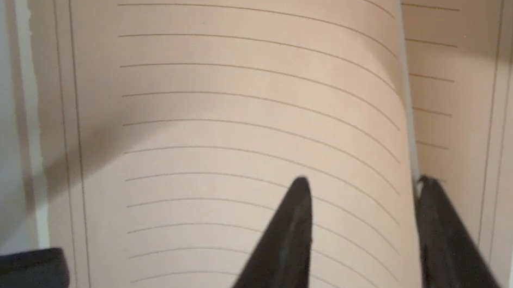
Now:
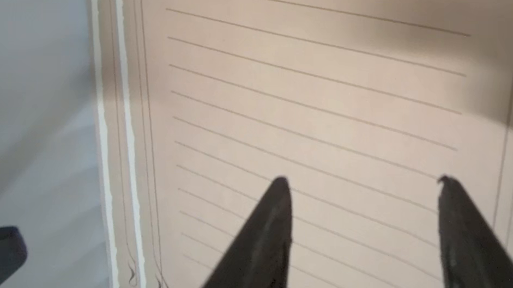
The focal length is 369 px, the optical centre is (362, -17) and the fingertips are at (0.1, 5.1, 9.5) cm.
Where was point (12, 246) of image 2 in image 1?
[57, 271]
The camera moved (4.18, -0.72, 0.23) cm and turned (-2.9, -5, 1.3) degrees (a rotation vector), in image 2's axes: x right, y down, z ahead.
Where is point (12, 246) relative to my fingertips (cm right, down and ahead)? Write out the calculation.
Same point in image 1: (57, 271)
Lens distortion: small
With the camera's turn undone = (57, 271) rotated by (2.9, 5, -1.3) degrees = (123, 231)
Disparity in x = 123 - 12 = 111 px
Pixels from centre = 123 - 362 = -239 px
Depth = (focal length * move right - pixels from centre * move ahead) / disparity = (369 * 4.18 - (-239) * 0.23) / 111 = (1542.42 - (-54.97)) / 111 = 1597.39 / 111 = 14.4 cm
Right of the camera ≈ -13.7 cm
Down from the camera ≈ 9.6 cm
From the fingertips = (right, down, depth) - fingertips = (-13.7, 9.6, 14.4) - (0.1, 5.1, 9.5) = (-13.8, 4.5, 4.9) cm
Between the fingers? no
